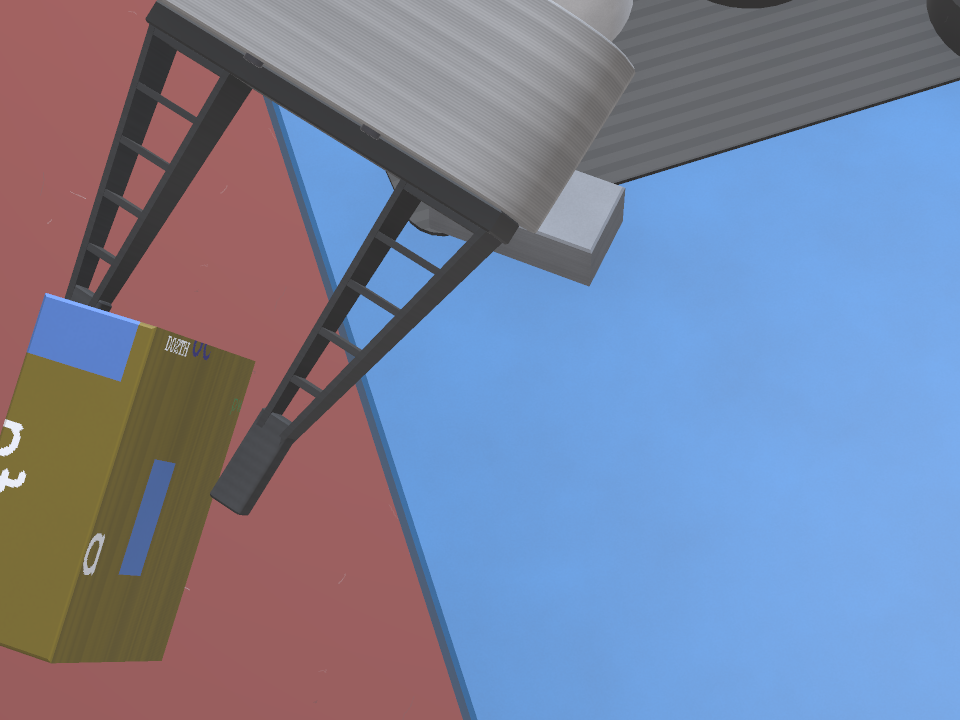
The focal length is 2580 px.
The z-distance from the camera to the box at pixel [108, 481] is 23in.
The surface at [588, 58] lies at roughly 23in from the camera.
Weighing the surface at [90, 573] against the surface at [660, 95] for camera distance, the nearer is the surface at [90, 573].
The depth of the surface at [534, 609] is 38in.
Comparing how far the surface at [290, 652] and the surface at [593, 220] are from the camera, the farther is the surface at [290, 652].
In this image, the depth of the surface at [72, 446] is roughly 23in.
